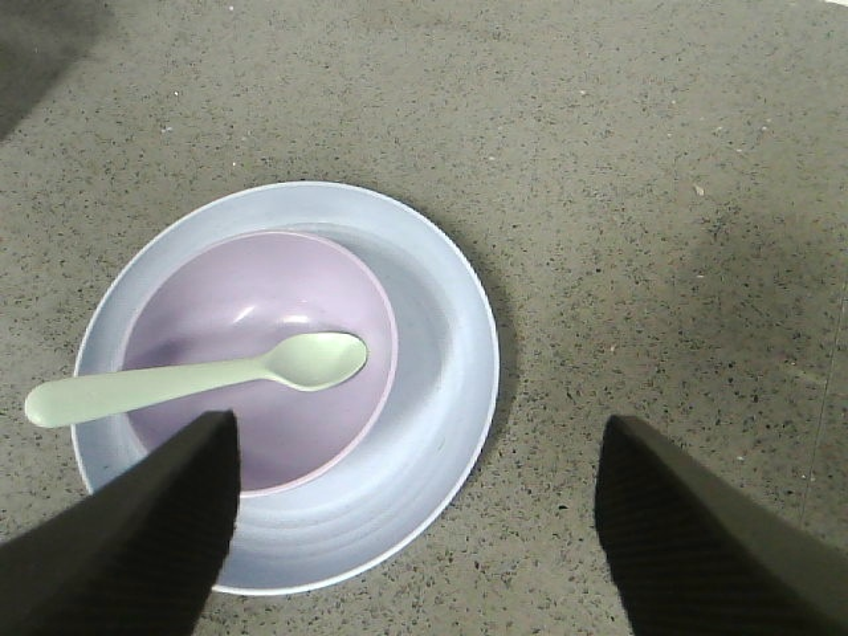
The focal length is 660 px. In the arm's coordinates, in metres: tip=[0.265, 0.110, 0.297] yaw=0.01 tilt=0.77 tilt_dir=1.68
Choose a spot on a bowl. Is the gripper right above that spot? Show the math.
Bowl: pixel (260, 288)
Spot straight below the gripper: (454, 529)
Gap right in the image ≈ -0.107 m
Gap up in the image ≈ 0.124 m
Image right, in the arm's axes = (cos(yaw), sin(yaw)) = (cos(0.01), sin(0.01)) = (1.000, 0.010)
Image up, in the arm's axes = (-sin(yaw), cos(yaw)) = (-0.010, 1.000)
Move = gap right · image right + gap up · image up = -0.107 · (1.000, 0.010) + 0.124 · (-0.010, 1.000) = (-0.108, 0.123) m
Target = tip + move = (0.265, 0.110) + (-0.108, 0.123) = (0.157, 0.233) m
Length of the move = √((-0.108)² + 0.123²) = 0.164 m
Lined up (within 0.02 m)? 0.164 ≥ 0.02, so no
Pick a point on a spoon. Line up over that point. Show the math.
Spoon: pixel (310, 361)
Spot straight below the gripper: (454, 529)
Gap right in the image ≈ -0.075 m
Gap up in the image ≈ 0.082 m
Image right, in the arm's axes = (cos(yaw), sin(yaw)) = (cos(0.01), sin(0.01)) = (1.000, 0.010)
Image up, in the arm's axes = (-sin(yaw), cos(yaw)) = (-0.010, 1.000)
Move = gap right · image right + gap up · image up = -0.075 · (1.000, 0.010) + 0.082 · (-0.010, 1.000) = (-0.076, 0.081) m
Target = tip + move = (0.265, 0.110) + (-0.076, 0.081) = (0.189, 0.191) m
Length of the move = √((-0.076)² + 0.081²) = 0.111 m
Lined up to begin with (within 0.02 m)? 0.111 ≥ 0.02, so no
